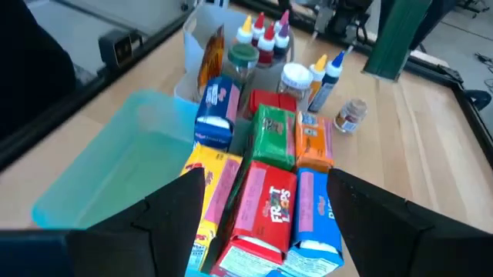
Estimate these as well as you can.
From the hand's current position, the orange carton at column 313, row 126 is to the right.
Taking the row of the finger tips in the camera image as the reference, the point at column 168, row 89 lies above it.
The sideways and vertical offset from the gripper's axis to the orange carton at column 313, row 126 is 2.3 in to the right and 1.0 in down.
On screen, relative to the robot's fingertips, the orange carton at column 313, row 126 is higher.
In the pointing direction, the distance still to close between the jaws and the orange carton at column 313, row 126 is 5.9 in.
